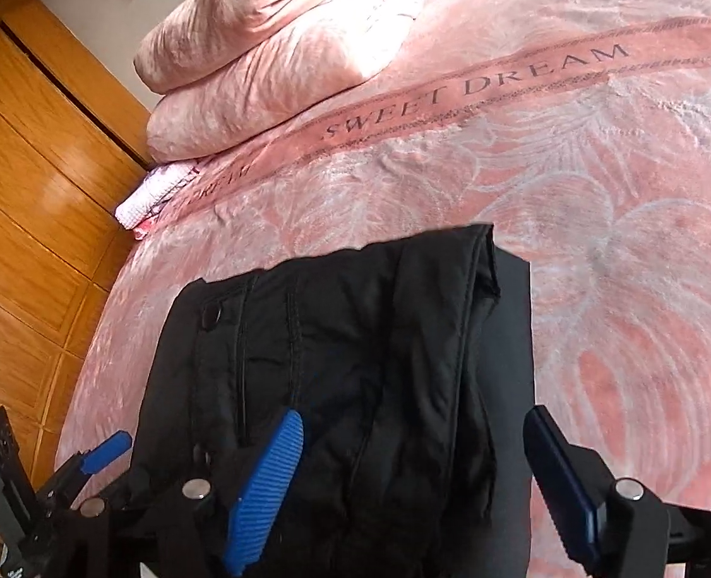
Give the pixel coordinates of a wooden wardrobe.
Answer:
(0, 184)

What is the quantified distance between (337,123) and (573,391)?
49.0 centimetres

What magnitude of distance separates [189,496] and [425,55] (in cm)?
64.9

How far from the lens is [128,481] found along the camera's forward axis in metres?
0.204

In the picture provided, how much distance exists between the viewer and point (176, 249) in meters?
0.656

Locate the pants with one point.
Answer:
(347, 374)

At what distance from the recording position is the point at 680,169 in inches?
7.82

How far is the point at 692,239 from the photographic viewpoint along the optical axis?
17.2cm

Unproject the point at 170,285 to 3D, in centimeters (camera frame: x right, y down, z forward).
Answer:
(-30.5, -1.1, 58.6)

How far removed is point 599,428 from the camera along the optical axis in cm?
16.0

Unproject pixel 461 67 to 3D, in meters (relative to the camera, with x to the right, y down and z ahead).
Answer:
(0.131, -0.303, 0.452)

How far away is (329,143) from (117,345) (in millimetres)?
515

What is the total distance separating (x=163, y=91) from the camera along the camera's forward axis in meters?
0.795

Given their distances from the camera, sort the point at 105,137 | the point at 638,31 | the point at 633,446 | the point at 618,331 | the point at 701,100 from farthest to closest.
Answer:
the point at 105,137
the point at 638,31
the point at 701,100
the point at 618,331
the point at 633,446

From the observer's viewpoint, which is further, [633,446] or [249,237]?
[249,237]

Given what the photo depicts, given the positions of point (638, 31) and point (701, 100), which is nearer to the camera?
point (701, 100)

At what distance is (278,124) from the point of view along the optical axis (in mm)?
701

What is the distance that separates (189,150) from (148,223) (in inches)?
10.60

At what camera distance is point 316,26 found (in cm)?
56.4
